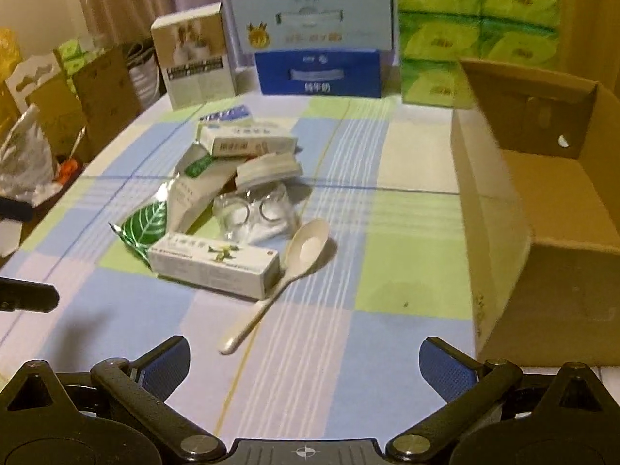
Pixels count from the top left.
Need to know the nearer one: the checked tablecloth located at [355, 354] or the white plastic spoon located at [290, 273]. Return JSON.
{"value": "checked tablecloth"}
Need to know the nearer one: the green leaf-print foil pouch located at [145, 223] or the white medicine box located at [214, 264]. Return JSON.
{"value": "white medicine box"}
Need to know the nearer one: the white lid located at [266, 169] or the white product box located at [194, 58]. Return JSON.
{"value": "white lid"}
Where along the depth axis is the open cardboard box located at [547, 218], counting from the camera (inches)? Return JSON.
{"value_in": 13.4}
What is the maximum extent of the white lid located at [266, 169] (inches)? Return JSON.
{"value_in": 2.9}
